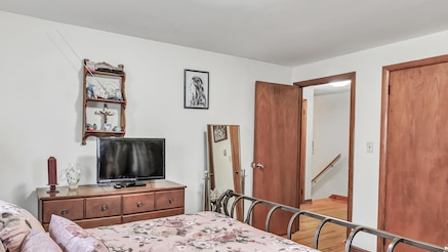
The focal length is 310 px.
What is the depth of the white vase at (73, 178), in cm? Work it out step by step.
Edges: (72, 164), (72, 189)
Real span ≈ 22.5 cm
Span in pixels = 189 − 164 = 25 px
Depth = focal length × real span / span in pixels = 310 × 22.5 / 25 = 279.0 cm
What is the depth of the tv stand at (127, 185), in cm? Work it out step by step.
Edges: (113, 185), (145, 182)
Real span ≈ 31.6 cm
Span in pixels = √((145 − 113)² + (185 − 182)²) = 32 px
Depth = focal length × real span / span in pixels = 310 × 31.6 / 32 = 306.1 cm
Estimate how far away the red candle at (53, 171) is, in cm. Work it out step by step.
Edges: (51, 156), (52, 186)
Real span ≈ 25.2 cm
Span in pixels = √((52 − 51)² + (186 − 156)²) = 30 px
Depth = focal length × real span / span in pixels = 310 × 25.2 / 30 = 260.4 cm
